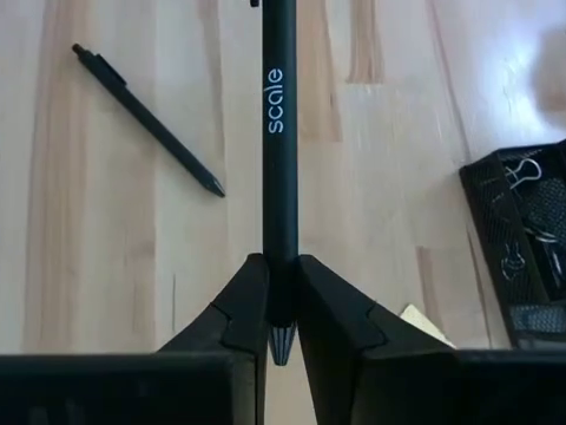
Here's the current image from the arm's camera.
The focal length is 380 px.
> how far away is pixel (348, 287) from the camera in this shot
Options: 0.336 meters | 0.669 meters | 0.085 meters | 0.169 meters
0.085 meters
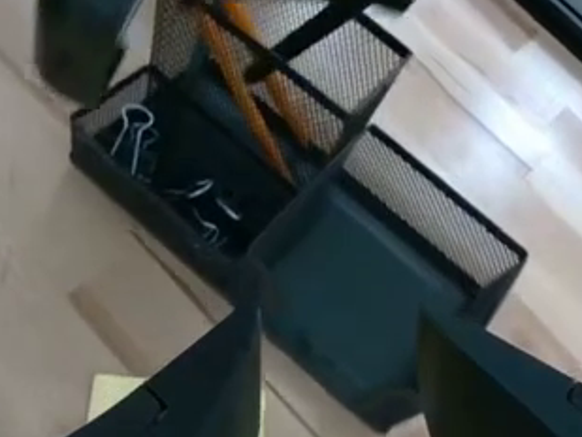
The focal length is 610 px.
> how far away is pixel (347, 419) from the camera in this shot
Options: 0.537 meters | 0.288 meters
0.288 meters
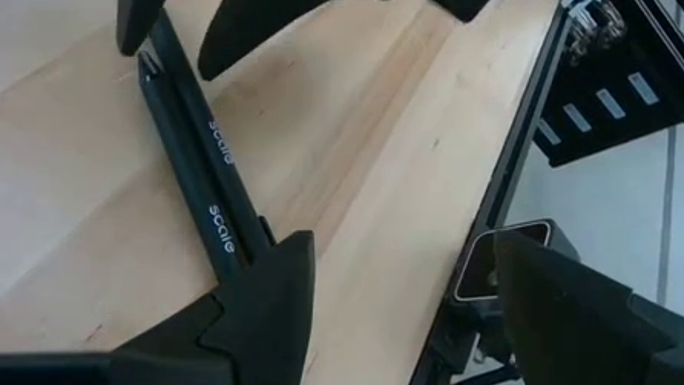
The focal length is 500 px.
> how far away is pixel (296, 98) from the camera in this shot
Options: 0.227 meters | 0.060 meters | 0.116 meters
0.227 meters
